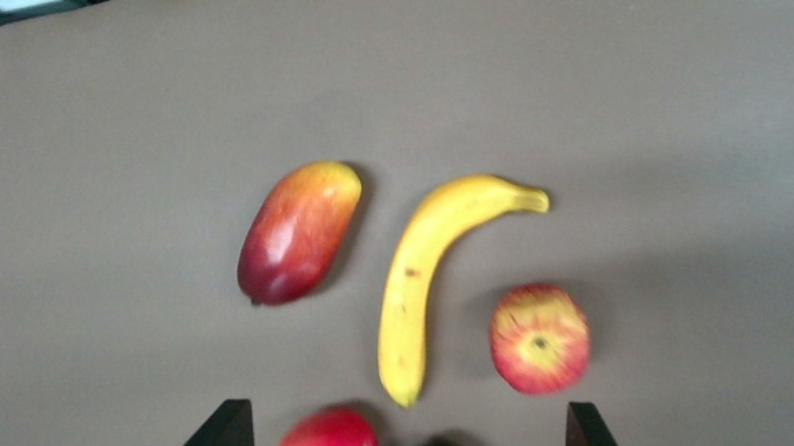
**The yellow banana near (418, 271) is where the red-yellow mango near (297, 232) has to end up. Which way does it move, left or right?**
right

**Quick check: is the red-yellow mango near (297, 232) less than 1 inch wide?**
no

